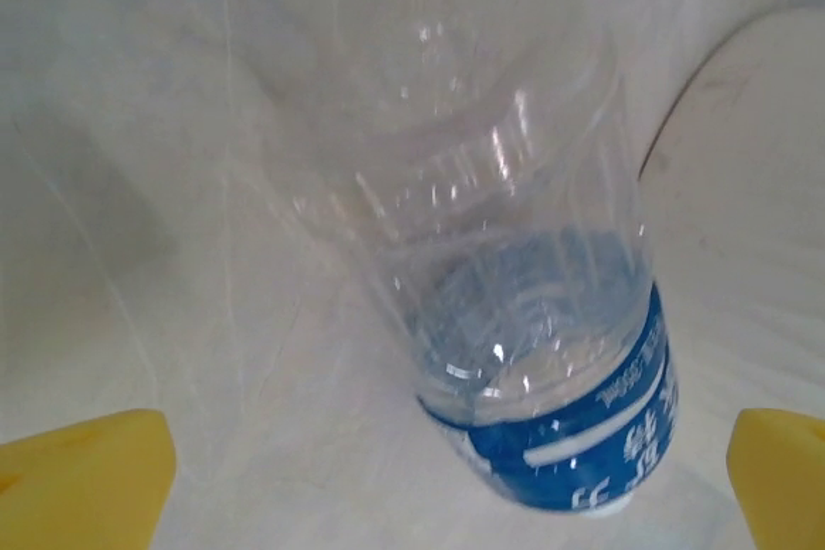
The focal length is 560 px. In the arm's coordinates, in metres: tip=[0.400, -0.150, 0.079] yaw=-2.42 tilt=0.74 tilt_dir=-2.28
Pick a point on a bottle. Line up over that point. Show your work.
Bottle: pixel (553, 427)
Where the gripper would land: (288, 315)
Offset right in the picture ≈ 0.030 m
Offset up in the picture ≈ -0.014 m
Picture right, in the arm's axes = (cos(yaw), sin(yaw)) = (cos(-2.42), sin(-2.42)) = (-0.751, -0.661)
Picture up, in the arm's axes = (-sin(yaw), cos(yaw)) = (0.661, -0.751)
Move = offset right · picture right + offset up · picture up = 0.030 · (-0.751, -0.661) + (-0.014) · (0.661, -0.751) = (-0.032, -0.009) m
Goal = tip + move = (0.400, -0.150) + (-0.032, -0.009) = (0.368, -0.159) m
Length of the move = √((-0.032)² + (-0.009)²) = 0.033 m
Already lined up (within 0.02 m)? 0.033 ≥ 0.02, so no
